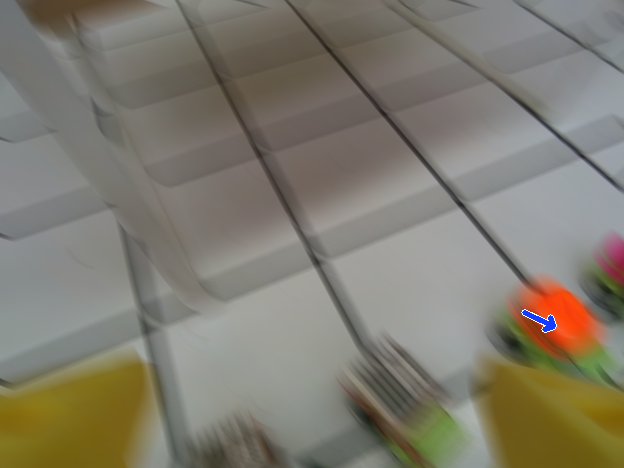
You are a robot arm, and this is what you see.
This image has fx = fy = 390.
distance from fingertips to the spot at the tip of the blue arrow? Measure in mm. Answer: 126 millimetres
